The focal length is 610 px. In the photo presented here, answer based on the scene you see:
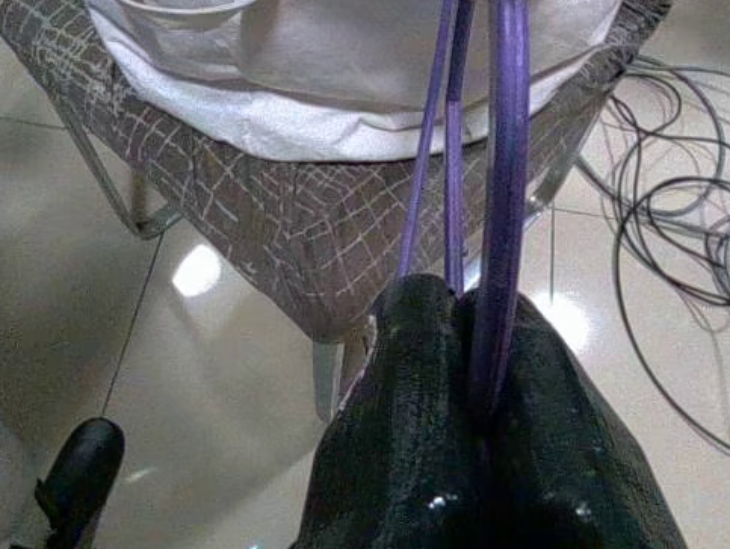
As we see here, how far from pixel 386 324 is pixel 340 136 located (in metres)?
0.331

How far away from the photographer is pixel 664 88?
3.276 ft

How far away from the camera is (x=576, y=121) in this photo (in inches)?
19.46

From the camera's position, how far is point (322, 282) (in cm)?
39.1

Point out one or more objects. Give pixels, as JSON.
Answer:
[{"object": "purple hanger", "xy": [510, 121]}]

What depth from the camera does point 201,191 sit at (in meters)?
0.420

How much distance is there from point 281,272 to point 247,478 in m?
0.421

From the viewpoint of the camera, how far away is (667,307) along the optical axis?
84.4 centimetres

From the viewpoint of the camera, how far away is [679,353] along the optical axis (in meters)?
0.818

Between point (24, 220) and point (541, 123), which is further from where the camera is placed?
point (24, 220)

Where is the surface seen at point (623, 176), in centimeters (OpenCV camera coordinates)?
(40.8, -15.4, 92.9)

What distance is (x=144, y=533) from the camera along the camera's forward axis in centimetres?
71.1

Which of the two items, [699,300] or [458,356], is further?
[699,300]

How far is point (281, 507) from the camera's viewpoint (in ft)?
2.379

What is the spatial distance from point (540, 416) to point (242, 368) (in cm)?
75.2

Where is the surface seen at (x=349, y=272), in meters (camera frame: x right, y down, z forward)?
(-0.009, -0.001, 0.391)

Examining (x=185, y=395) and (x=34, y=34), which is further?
(x=185, y=395)

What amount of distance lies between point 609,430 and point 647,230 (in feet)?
3.040
